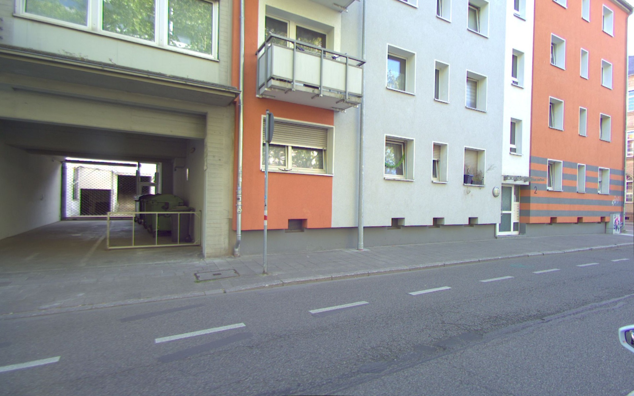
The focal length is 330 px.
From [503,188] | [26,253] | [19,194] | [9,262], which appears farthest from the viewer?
[503,188]

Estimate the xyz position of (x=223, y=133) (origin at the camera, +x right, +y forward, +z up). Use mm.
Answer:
(-2346, 7924, 1558)

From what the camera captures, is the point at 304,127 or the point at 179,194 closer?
the point at 304,127

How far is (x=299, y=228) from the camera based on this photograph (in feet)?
29.9

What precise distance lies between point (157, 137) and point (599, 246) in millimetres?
16839

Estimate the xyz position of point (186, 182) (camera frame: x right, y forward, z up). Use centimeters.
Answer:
(-487, 1187, 61)

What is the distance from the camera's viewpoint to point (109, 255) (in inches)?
288

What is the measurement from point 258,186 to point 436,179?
6.39 metres

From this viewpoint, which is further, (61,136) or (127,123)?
(61,136)

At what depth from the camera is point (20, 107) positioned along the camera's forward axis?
21.3 feet

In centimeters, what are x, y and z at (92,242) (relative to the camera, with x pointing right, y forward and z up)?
(-633, 907, -111)

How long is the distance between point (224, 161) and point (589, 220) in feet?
63.7

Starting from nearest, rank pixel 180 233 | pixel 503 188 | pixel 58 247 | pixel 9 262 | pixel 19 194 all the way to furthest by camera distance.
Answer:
pixel 9 262
pixel 58 247
pixel 180 233
pixel 19 194
pixel 503 188

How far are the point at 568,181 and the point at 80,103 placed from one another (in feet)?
63.8

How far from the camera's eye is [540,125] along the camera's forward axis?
1463 centimetres

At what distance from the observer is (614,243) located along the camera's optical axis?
13.0 m

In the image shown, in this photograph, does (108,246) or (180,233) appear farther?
(180,233)

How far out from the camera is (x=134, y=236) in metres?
10.5

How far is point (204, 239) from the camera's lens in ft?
25.4

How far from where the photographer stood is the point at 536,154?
14480mm

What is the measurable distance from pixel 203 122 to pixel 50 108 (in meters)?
3.01

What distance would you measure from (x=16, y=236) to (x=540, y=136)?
2019 cm

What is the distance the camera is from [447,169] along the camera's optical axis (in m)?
11.6
